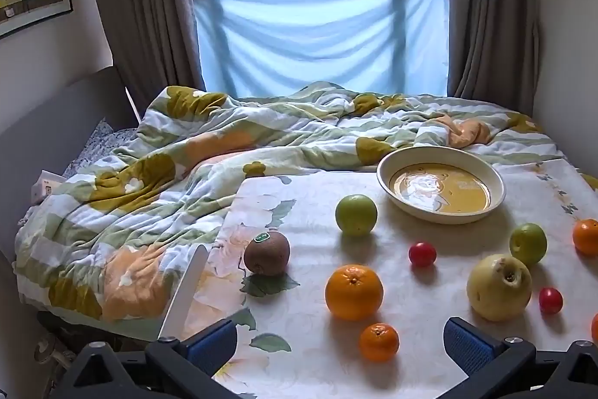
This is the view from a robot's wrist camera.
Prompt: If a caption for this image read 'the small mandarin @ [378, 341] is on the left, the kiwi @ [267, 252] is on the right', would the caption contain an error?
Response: yes

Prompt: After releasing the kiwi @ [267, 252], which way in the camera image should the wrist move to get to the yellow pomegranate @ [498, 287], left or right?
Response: right

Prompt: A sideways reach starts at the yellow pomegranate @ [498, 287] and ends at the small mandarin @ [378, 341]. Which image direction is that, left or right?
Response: left

